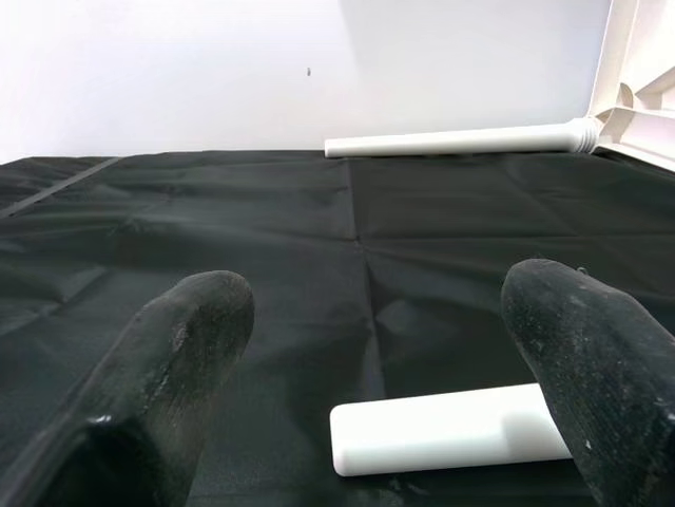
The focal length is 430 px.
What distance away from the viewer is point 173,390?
63mm

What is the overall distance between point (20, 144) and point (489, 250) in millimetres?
748

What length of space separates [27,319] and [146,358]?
0.247 metres

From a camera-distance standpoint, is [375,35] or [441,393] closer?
[441,393]

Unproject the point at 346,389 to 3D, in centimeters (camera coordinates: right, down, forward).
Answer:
(0.2, 6.4, 20.2)

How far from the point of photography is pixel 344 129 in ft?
2.219

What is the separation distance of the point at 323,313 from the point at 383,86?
48.4 centimetres

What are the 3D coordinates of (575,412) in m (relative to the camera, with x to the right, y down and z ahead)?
(0.040, 0.028, 0.074)

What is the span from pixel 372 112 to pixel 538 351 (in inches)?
24.42

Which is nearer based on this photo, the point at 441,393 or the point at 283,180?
the point at 441,393

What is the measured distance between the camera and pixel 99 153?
69.6 cm

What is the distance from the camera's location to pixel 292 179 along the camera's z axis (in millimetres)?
546

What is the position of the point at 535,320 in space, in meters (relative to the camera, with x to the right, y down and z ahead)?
(0.039, 0.014, 0.087)

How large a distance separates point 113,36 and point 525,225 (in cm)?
63.1

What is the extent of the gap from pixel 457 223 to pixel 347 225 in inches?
4.13

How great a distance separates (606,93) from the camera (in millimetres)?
616

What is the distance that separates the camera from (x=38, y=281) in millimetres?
297

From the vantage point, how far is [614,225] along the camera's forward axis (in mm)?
399

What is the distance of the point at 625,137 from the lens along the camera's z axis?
1.851 ft

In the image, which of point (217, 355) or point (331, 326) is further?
point (331, 326)

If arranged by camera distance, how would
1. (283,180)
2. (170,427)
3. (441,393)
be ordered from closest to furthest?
(170,427) → (441,393) → (283,180)

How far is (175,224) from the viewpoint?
1.339 ft

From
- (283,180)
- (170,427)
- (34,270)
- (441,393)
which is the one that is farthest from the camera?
(283,180)
